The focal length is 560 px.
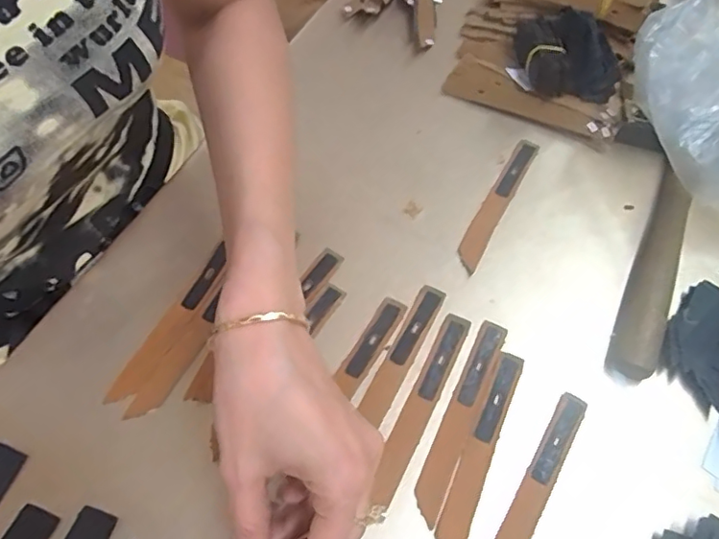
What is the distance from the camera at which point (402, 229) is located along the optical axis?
38.8 cm

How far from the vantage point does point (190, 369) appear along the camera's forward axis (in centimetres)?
34.3

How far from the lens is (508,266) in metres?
0.375

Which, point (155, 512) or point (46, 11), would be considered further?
point (155, 512)

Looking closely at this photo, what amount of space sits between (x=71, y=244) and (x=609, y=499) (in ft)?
1.145

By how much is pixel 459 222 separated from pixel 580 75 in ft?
0.515

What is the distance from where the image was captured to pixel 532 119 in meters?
0.430

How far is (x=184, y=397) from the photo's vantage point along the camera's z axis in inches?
13.18

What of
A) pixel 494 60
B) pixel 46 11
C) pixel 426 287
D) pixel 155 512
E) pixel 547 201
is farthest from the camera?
pixel 494 60

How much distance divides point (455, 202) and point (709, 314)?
18.1cm

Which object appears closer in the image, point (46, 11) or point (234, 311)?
point (46, 11)

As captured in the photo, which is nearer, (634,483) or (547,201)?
(634,483)

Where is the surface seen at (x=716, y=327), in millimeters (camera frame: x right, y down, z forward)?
(225, 37, 337)

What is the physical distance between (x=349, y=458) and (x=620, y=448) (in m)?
0.176

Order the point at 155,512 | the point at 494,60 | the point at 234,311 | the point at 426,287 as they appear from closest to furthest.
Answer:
the point at 234,311
the point at 155,512
the point at 426,287
the point at 494,60

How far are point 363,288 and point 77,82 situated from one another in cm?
19.9

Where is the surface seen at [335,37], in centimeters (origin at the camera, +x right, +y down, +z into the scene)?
(-2.0, -20.1, 48.4)

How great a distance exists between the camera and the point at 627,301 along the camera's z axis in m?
0.353

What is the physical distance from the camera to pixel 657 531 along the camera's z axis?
29.5cm

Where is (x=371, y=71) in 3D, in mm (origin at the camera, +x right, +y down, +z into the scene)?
(11, -164, 459)

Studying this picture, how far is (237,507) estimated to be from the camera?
0.847 ft

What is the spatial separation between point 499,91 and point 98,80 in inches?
12.02

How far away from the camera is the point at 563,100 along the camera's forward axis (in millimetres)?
428
